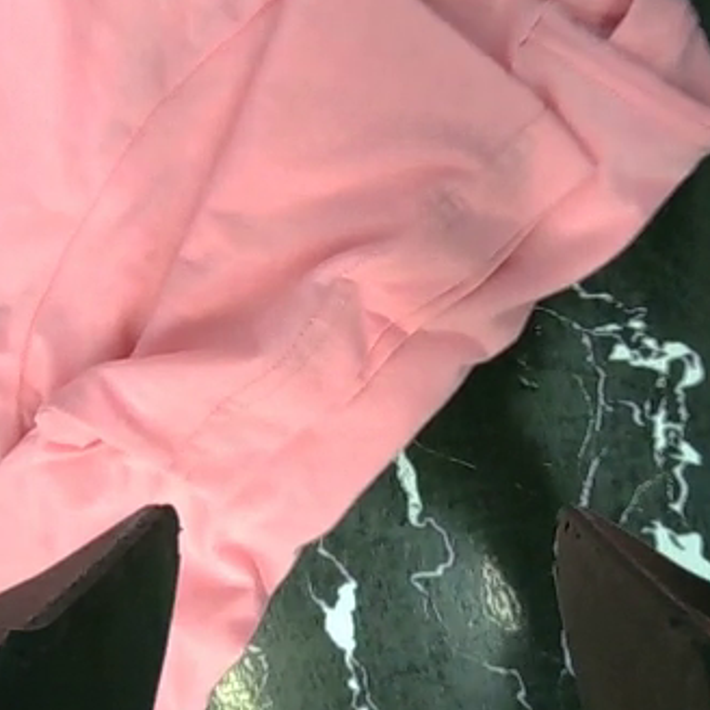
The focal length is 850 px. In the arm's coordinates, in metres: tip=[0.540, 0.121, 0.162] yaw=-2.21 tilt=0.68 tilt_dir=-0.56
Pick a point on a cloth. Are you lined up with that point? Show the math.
Cloth: pixel (219, 165)
Spot straight below the gripper: (390, 397)
Offset right in the picture ≈ -0.053 m
Offset up in the picture ≈ 0.073 m
Picture right, in the arm's axes = (cos(yaw), sin(yaw)) = (cos(-2.21), sin(-2.21)) = (-0.597, -0.803)
Picture up, in the arm's axes = (-sin(yaw), cos(yaw)) = (0.803, -0.597)
Move = offset right × picture right + offset up × picture up = -0.053 × (-0.597, -0.803) + 0.073 × (0.803, -0.597) = (0.090, -0.001) m
Target = tip + move = (0.540, 0.121) + (0.090, -0.001) = (0.630, 0.120) m
Distance to move = √(0.090² + (-0.001)²) = 0.090 m
Lined up (within 0.02 m)? 0.090 ≥ 0.02, so no
